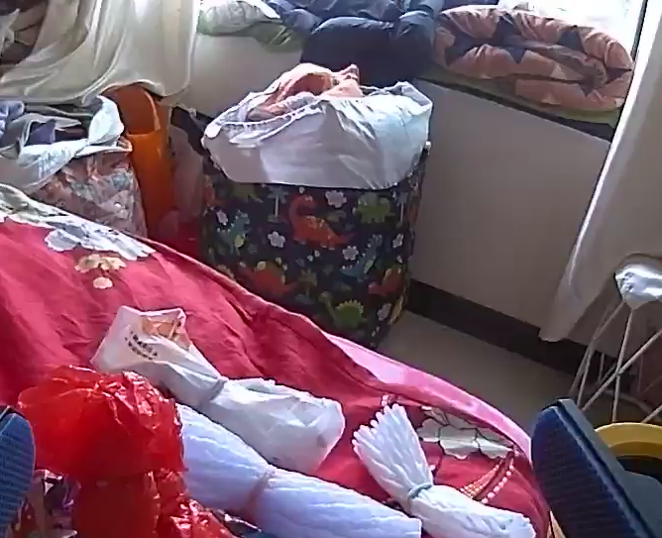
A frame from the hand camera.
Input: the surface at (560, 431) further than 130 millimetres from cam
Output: No
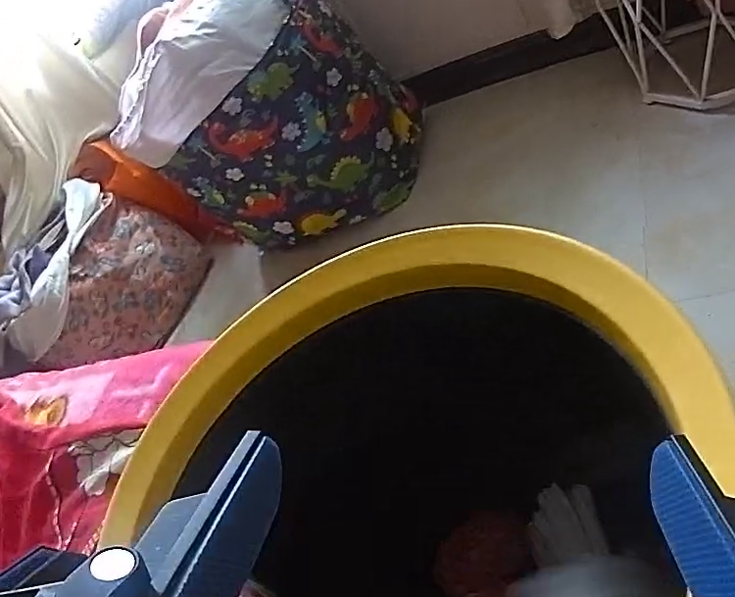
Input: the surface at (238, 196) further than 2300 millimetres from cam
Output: No
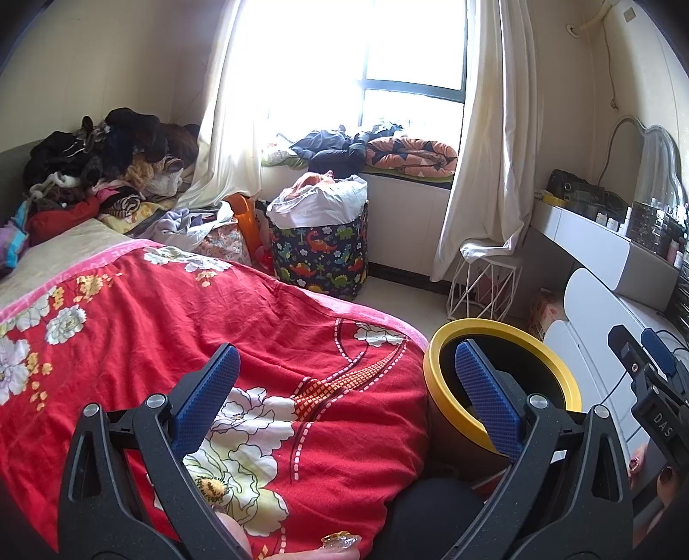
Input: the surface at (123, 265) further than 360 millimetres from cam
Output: Yes
